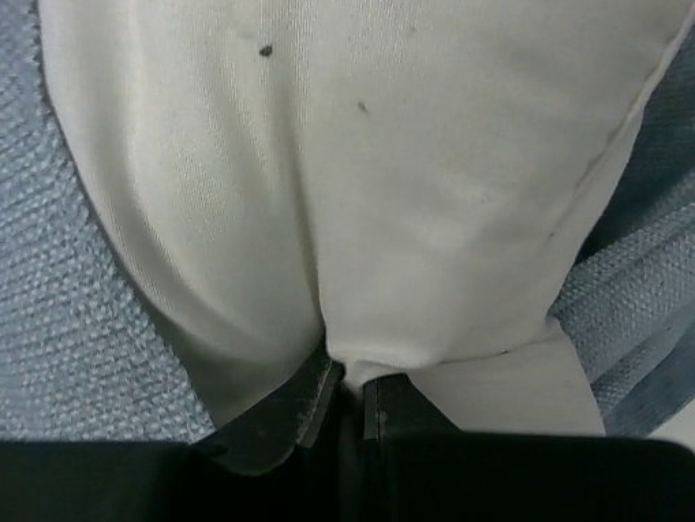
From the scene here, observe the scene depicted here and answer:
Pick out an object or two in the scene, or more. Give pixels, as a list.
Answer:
- pillowcase (23, 268)
- pillow (392, 159)

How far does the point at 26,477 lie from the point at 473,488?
0.03 m

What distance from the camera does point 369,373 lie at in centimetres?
11.6

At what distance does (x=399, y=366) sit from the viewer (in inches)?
4.65

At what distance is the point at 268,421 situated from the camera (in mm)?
86

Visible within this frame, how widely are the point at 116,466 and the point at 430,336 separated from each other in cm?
9.0

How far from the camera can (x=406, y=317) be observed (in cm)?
11.9

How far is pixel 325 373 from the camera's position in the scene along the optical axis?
0.373 feet

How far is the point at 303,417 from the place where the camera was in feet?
0.30

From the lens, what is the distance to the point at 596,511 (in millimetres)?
30

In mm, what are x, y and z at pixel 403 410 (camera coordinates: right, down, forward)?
(10, 26, 91)

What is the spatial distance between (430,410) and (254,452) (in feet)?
0.11

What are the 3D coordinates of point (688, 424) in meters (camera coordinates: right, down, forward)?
(0.220, 0.105, 0.326)

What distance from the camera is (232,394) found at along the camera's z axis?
143 millimetres
